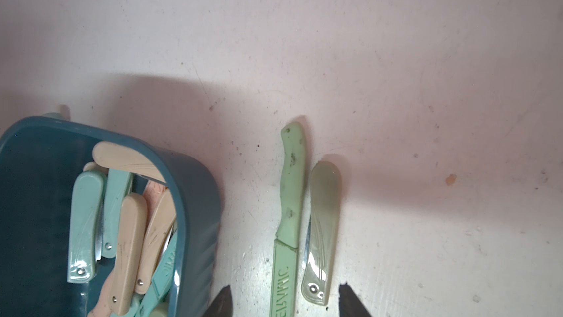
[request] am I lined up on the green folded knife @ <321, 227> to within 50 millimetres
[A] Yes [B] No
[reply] [A] Yes
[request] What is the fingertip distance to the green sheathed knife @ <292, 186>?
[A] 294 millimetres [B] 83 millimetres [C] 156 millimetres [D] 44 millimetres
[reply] [B] 83 millimetres
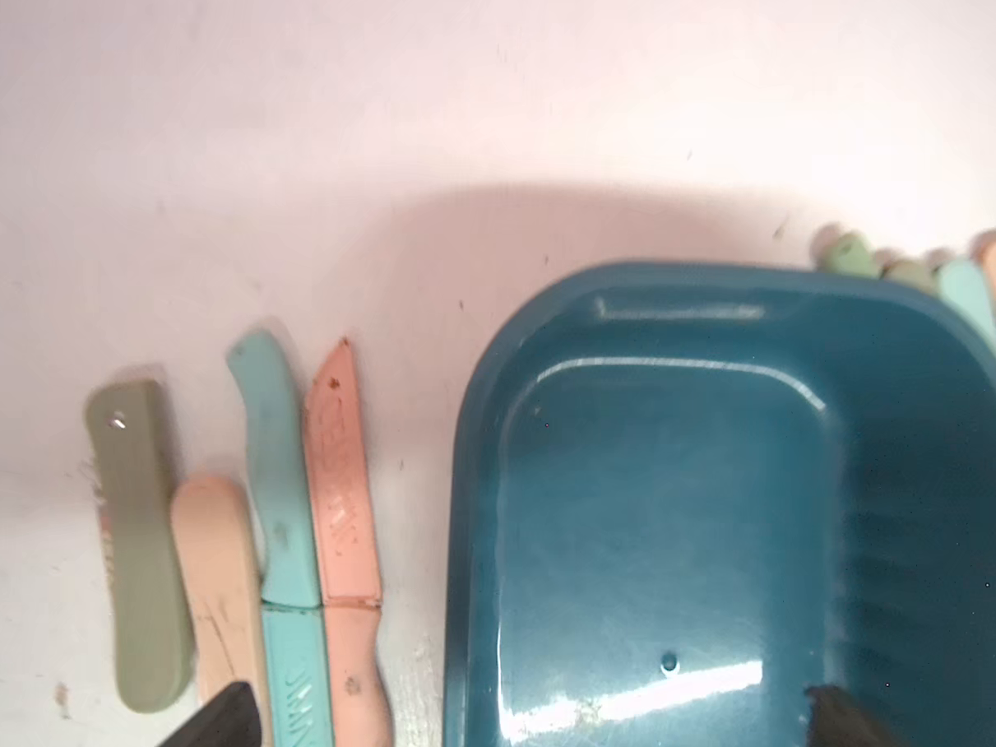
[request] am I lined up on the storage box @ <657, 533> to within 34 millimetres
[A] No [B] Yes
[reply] [A] No
